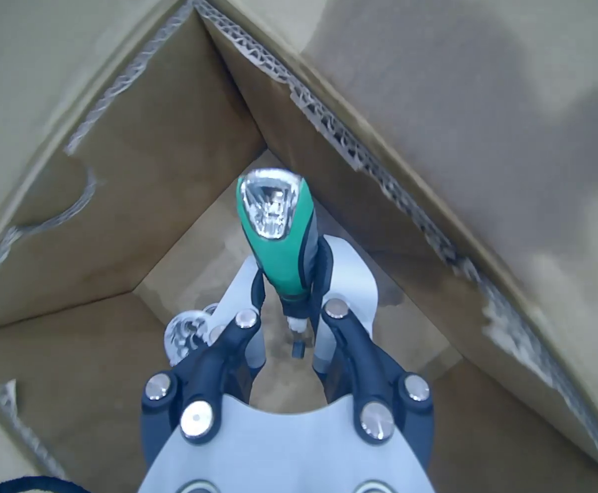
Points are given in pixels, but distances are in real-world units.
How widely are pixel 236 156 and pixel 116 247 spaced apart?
0.393 feet

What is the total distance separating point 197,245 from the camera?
0.251m

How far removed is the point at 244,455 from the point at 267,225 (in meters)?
0.062

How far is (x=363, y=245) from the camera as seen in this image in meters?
0.219

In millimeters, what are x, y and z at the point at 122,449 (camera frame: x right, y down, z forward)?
(-120, 138, 153)

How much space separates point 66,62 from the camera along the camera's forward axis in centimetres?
8.2

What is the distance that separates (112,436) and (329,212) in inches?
9.34

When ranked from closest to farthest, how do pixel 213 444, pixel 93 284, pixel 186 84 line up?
pixel 213 444 < pixel 186 84 < pixel 93 284

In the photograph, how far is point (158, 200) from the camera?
0.176 metres

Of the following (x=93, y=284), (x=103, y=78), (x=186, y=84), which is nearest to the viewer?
(x=103, y=78)

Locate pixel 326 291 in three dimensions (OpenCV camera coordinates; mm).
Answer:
(10, 18, 94)

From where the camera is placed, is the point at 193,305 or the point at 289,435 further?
the point at 193,305

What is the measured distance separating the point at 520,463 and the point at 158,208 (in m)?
0.300

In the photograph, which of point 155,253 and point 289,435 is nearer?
point 289,435

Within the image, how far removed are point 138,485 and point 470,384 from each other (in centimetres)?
26.6

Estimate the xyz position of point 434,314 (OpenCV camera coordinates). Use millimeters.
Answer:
(114, 59, 203)

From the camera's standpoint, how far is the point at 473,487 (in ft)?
0.465

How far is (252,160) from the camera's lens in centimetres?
23.9

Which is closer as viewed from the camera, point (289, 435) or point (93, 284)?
point (289, 435)

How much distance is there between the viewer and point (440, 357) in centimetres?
23.6

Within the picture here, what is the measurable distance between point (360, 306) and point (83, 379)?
0.679 ft

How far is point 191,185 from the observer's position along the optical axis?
193 millimetres

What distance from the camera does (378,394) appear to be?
6.4cm
